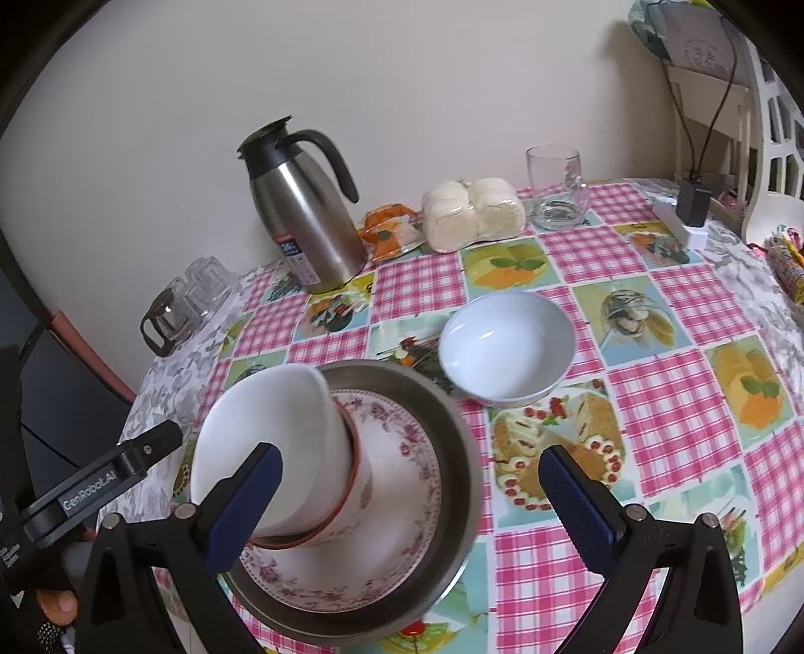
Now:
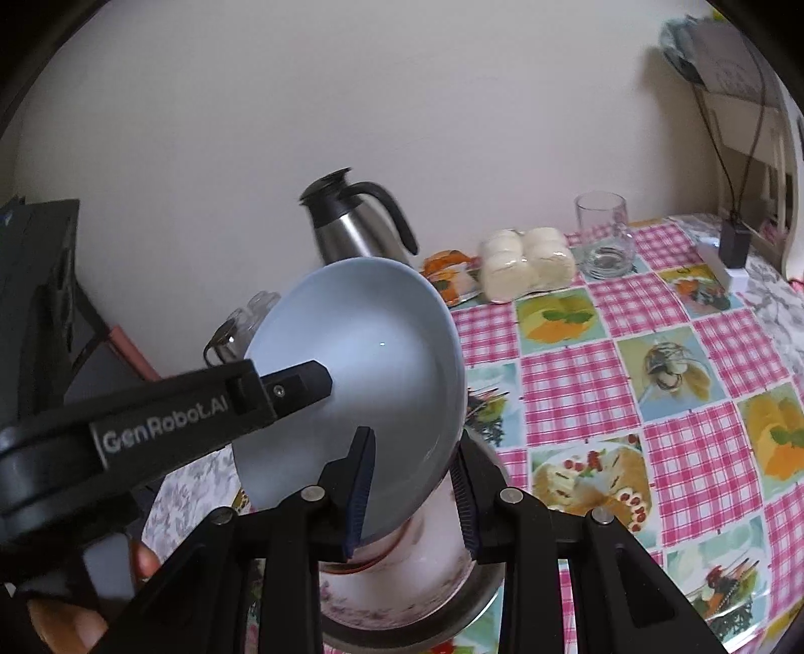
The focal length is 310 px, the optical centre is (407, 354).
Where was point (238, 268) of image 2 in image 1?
[176, 235]
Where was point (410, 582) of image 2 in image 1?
[364, 553]
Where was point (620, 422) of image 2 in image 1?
[581, 367]
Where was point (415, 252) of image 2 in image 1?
[355, 200]
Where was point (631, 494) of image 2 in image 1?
[602, 442]
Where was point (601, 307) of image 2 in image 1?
[553, 255]
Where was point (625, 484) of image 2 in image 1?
[594, 431]
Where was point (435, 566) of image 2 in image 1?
[390, 533]
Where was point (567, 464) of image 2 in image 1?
[527, 412]
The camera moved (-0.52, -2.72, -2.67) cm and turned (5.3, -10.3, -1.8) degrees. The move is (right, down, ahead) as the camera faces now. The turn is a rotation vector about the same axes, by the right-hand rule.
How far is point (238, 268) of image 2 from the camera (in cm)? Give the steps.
Same point in image 1: (176, 235)
Lens distortion: too large to triangulate
Depth by eye ≈ 72.5 cm
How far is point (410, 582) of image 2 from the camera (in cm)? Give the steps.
Same point in image 1: (364, 553)
Lens distortion: too large to triangulate
Depth by eye ≈ 20.0 cm
